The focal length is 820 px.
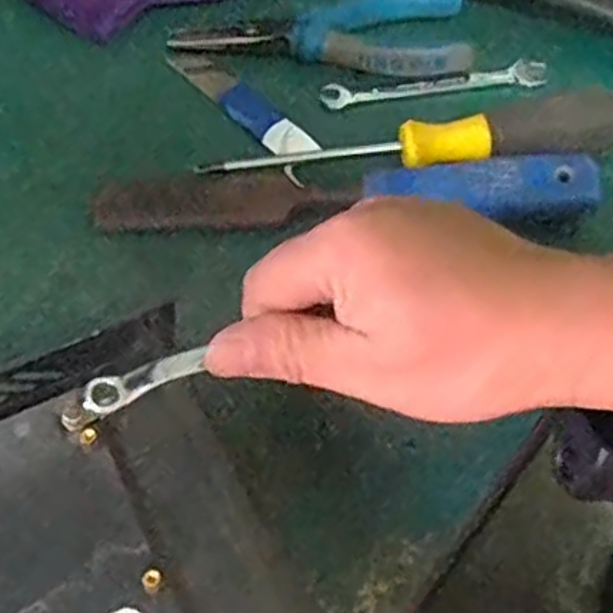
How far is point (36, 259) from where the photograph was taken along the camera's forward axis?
36.4 cm

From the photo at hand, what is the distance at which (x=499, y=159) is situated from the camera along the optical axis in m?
0.362

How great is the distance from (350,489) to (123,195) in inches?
6.75

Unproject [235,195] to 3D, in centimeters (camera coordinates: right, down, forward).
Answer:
(-3.3, -5.2, 37.8)

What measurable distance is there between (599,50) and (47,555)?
362mm

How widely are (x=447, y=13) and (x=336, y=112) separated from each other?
9.2 centimetres

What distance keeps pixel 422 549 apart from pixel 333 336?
100 millimetres

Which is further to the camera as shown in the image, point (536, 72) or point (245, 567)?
point (536, 72)

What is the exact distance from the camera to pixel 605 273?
0.815 feet

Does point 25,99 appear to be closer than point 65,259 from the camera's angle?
No

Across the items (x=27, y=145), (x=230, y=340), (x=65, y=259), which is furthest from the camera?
(x=27, y=145)

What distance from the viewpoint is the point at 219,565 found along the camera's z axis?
286 mm

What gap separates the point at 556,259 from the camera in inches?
10.02

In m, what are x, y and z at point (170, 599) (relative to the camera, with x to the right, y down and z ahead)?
(-0.040, 0.086, 0.250)

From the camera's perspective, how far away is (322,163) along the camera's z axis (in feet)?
1.271

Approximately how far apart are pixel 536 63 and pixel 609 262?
0.212 meters

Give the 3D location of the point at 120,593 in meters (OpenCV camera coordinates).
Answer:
(-0.054, 0.083, 0.249)

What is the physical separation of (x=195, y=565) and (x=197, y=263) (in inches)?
5.15

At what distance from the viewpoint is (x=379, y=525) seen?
30.7 cm

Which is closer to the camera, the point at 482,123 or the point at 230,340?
the point at 230,340

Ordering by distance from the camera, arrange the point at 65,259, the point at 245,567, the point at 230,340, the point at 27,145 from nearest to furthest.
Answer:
the point at 230,340 < the point at 245,567 < the point at 65,259 < the point at 27,145

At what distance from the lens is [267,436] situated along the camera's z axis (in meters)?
0.315

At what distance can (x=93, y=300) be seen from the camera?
35.0 cm
